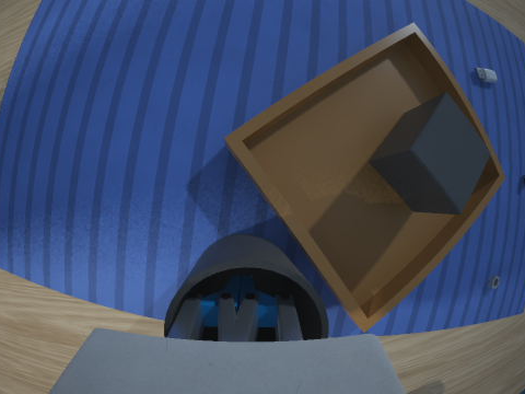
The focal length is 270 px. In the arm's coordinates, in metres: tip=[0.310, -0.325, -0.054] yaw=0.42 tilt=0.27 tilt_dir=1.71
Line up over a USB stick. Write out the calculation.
USB stick: pixel (486, 74)
Where the gripper would land: (241, 267)
Error right in the image: about 0.252 m
Error up in the image: about 0.170 m
Image right, in the arm's axes = (cos(yaw), sin(yaw)) = (cos(0.42), sin(0.42)) = (0.913, 0.408)
Image up, in the arm's axes = (-sin(yaw), cos(yaw)) = (-0.408, 0.913)
Move = error right * image right + error up * image up = 0.252 * (0.913, 0.408) + 0.170 * (-0.408, 0.913) = (0.161, 0.258) m
New position = tip + move = (0.310, -0.325) + (0.161, 0.258) = (0.471, -0.067) m
Length of the move = sqrt(0.161^2 + 0.258^2) = 0.304 m
Lined up already (within 0.02 m)? 0.304 >= 0.02, so no
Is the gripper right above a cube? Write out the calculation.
Cube: pixel (432, 158)
Where the gripper would land: (241, 267)
Error right in the image: about 0.108 m
Error up in the image: about 0.067 m
Image right, in the arm's axes = (cos(yaw), sin(yaw)) = (cos(0.42), sin(0.42)) = (0.913, 0.408)
Image up, in the arm's axes = (-sin(yaw), cos(yaw)) = (-0.408, 0.913)
Move = error right * image right + error up * image up = 0.108 * (0.913, 0.408) + 0.067 * (-0.408, 0.913) = (0.071, 0.105) m
New position = tip + move = (0.310, -0.325) + (0.071, 0.105) = (0.381, -0.220) m
Length of the move = sqrt(0.071^2 + 0.105^2) = 0.127 m
Lined up (within 0.02 m)? 0.127 >= 0.02, so no
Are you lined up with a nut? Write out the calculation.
Nut: pixel (493, 281)
Where the gripper would land: (241, 267)
Error right in the image: about 0.250 m
Error up in the image: about -0.041 m
Image right, in the arm's axes = (cos(yaw), sin(yaw)) = (cos(0.42), sin(0.42)) = (0.913, 0.408)
Image up, in the arm's axes = (-sin(yaw), cos(yaw)) = (-0.408, 0.913)
Move = error right * image right + error up * image up = 0.250 * (0.913, 0.408) + (-0.041) * (-0.408, 0.913) = (0.245, 0.065) m
New position = tip + move = (0.310, -0.325) + (0.245, 0.065) = (0.555, -0.260) m
Length of the move = sqrt(0.245^2 + 0.065^2) = 0.253 m
Lined up (within 0.02 m)? 0.253 >= 0.02, so no
